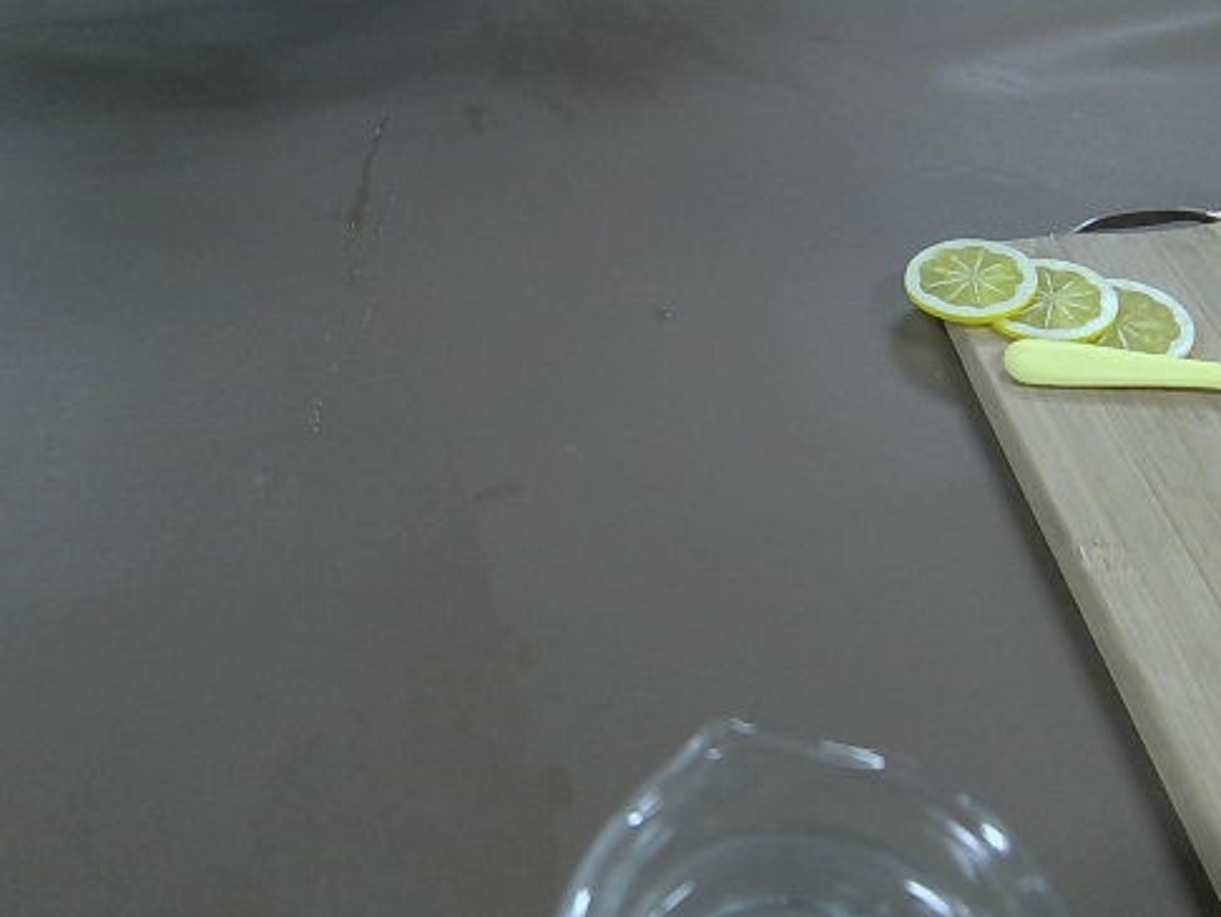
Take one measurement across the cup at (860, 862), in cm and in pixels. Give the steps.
True span ~ 13.9 cm
Edges: (581, 862), (1028, 862)
Span in pixels = 1028 - 581 = 447 px
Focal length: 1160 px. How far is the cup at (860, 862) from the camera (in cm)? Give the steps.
Depth = focal length * true span / span in pixels = 1160 * 13.9 / 447 = 36.1 cm
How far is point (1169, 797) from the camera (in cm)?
37.5
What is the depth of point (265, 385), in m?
0.51
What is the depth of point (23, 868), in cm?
36.0
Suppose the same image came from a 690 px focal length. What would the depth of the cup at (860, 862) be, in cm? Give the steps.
Depth = focal length * true span / span in pixels = 690 * 13.9 / 447 = 21.5 cm
